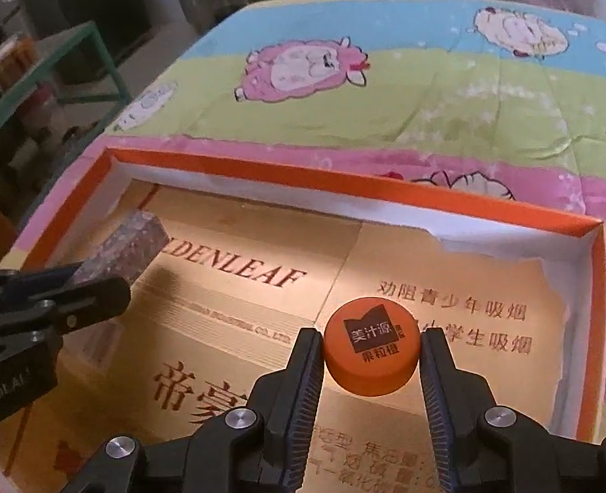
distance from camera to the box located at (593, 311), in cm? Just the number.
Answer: 12.1
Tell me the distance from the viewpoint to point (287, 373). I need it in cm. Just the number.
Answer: 9.5
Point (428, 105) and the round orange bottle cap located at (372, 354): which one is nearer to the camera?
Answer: round orange bottle cap located at (372, 354)
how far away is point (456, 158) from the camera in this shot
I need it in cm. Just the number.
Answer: 21.4
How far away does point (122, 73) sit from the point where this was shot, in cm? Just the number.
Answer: 208.2
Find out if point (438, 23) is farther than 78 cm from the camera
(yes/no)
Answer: no
